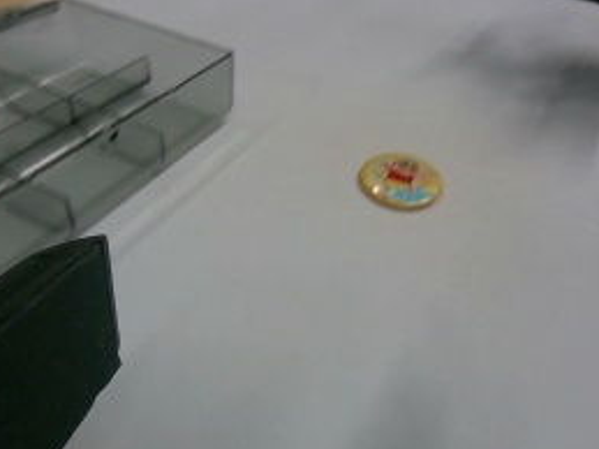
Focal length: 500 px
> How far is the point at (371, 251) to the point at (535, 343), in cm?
8.0 cm
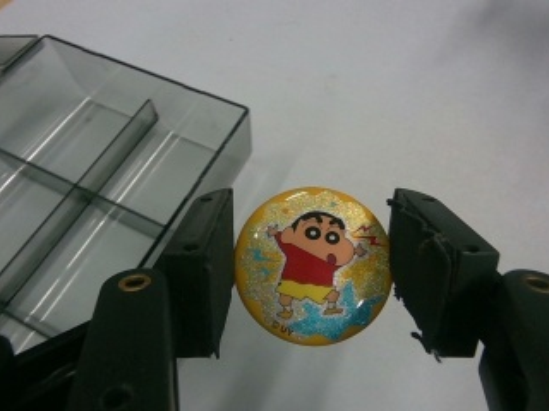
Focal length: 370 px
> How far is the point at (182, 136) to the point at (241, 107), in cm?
5.9 cm
